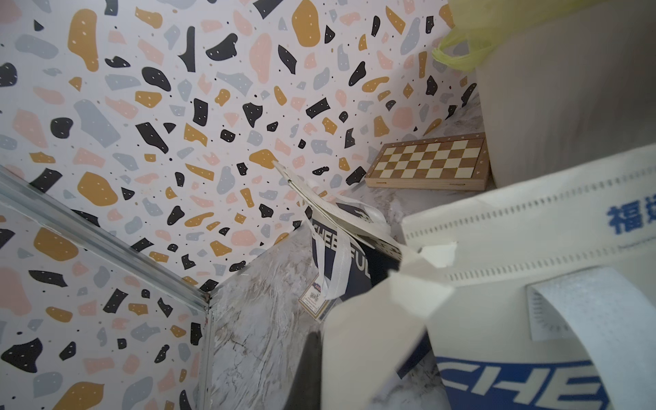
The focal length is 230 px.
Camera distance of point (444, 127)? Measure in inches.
Point (444, 127) sits about 22.7 in away.
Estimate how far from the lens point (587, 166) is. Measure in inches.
About 3.0 in.
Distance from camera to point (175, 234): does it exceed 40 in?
no
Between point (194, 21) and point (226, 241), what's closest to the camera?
The nearer one is point (194, 21).
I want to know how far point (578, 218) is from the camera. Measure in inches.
It's about 3.2 in away.
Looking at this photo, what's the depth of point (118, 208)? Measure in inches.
It's 17.0 in away.
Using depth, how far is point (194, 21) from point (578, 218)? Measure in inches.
roughly 19.4 in
